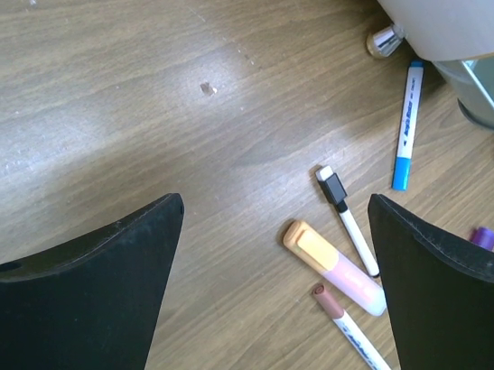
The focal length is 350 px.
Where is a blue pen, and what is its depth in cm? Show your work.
Position in the image: (416, 68)
Opposite edges: (399, 189), (417, 61)
Apparent span = sqrt((417 - 399)^2 + (189 - 61)^2) = 129 px
Real span: about 12.3 cm
Depth = focal length * real span / apparent span = 350 * 12.3 / 129 = 33.4 cm
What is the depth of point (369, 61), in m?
0.315
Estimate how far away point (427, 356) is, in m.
0.089
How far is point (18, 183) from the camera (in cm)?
19.6
